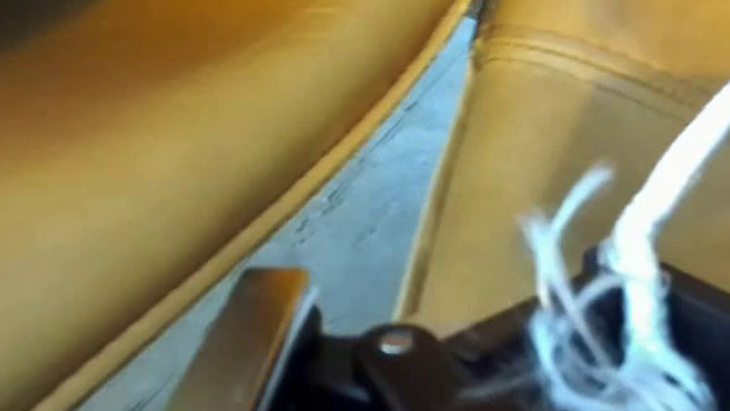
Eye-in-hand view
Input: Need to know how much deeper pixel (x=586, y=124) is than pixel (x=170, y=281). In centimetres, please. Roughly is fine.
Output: Looks like 6 centimeters.
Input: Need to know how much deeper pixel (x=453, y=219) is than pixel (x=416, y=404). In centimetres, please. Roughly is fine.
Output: Looks like 15 centimeters.
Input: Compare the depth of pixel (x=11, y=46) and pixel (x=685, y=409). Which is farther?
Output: Pixel (x=11, y=46).
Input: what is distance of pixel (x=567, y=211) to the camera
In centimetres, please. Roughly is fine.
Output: It's about 25 centimeters away.
